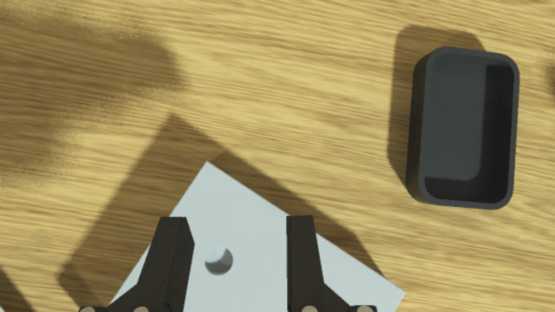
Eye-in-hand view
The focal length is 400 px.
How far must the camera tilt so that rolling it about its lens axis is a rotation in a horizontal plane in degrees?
8
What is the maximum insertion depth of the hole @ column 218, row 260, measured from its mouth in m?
0.005
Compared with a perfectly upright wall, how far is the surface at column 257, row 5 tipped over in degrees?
90
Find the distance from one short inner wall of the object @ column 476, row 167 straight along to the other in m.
0.078
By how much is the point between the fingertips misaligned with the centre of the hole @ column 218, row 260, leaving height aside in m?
0.021
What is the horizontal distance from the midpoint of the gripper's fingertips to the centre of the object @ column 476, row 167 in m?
0.131
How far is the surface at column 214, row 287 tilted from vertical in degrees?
90
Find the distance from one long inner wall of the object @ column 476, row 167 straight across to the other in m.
0.047
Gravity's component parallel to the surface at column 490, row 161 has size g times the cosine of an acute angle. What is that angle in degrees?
88
